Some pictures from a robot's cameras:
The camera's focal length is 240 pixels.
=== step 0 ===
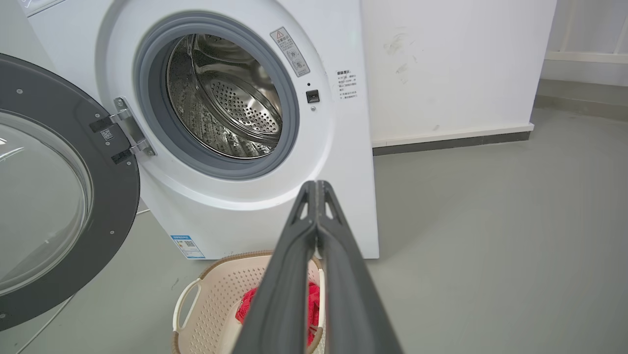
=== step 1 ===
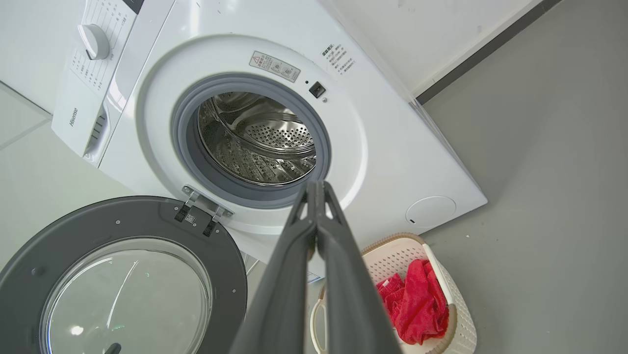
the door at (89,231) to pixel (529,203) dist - 37 in
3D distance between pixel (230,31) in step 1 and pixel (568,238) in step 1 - 27 in
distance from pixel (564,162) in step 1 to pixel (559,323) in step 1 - 13 in
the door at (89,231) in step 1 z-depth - 18 in
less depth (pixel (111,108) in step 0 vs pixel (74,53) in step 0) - Pixel (74,53) in step 0
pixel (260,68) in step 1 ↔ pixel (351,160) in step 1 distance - 10 in
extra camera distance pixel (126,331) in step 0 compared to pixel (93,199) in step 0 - 7 in
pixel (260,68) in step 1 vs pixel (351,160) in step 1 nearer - Pixel (260,68) in step 1
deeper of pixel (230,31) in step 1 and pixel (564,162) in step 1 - Pixel (564,162) in step 1
